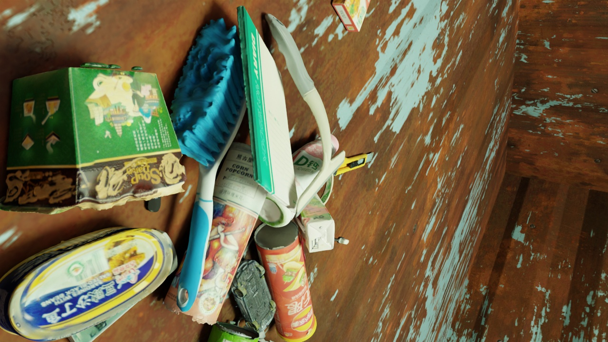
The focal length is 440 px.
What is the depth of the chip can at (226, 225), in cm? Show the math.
Edges: (248, 144), (176, 313)
Real size across the line of sight ≈ 22.9 cm
Apparent size = √((248 - 176)² + (313 - 144)²) = 184 px
Distance = focal length × real size / apparent size = 440 × 22.9 / 184 = 54.8 cm
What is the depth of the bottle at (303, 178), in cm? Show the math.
Edges: (332, 135), (274, 226)
Real size across the line of sight ≈ 16.9 cm
Apparent size = √((332 - 274)² + (226 - 135)²) = 108 px
Distance = focal length × real size / apparent size = 440 × 16.9 / 108 = 68.9 cm
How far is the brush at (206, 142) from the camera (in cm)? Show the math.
Edges: (240, 55), (177, 305)
Real size across the line of sight ≈ 28.6 cm
Apparent size = √((240 - 177)² + (305 - 55)²) = 258 px
Distance = focal length × real size / apparent size = 440 × 28.6 / 258 = 48.8 cm
